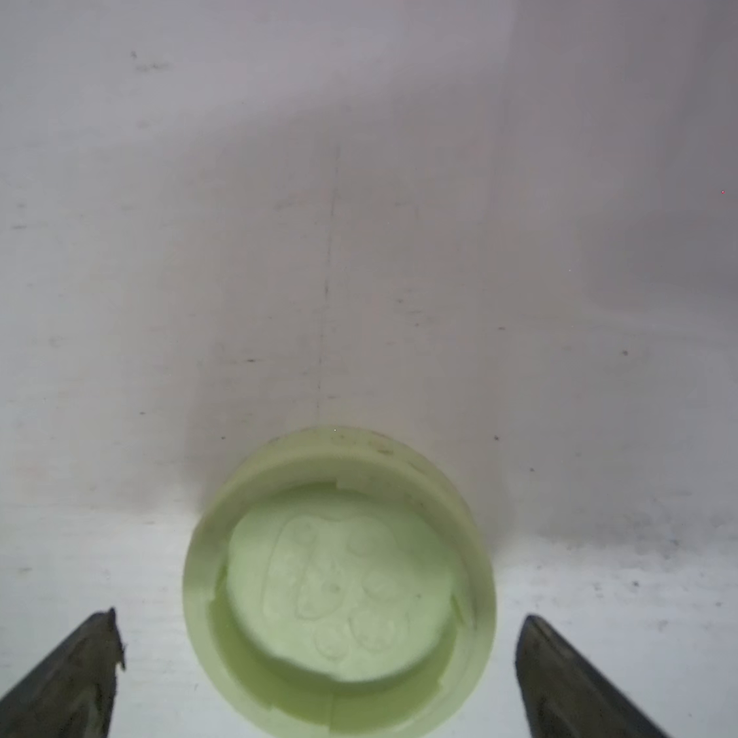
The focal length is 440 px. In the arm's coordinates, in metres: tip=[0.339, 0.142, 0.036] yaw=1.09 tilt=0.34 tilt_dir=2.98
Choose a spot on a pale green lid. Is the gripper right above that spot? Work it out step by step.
Pale green lid: pixel (340, 591)
Spot straight below the gripper: (326, 578)
Offset right in the picture ≈ 0.004 m
Offset up in the picture ≈ -0.004 m
Picture right, in the arm's axes = (cos(yaw), sin(yaw)) = (cos(1.09), sin(1.09)) = (0.462, 0.887)
Picture up, in the arm's axes = (-sin(yaw), cos(yaw)) = (-0.887, 0.462)
Move = offset right × picture right + offset up × picture up = 0.004 × (0.462, 0.887) + (-0.004) × (-0.887, 0.462) = (0.005, 0.002) m
Goal = tip + move = (0.339, 0.142) + (0.005, 0.002) = (0.344, 0.144) m
Length of the move = √(0.005² + 0.002²) = 0.005 m
Lined up (within 0.02 m)? 0.005 < 0.02, so yes
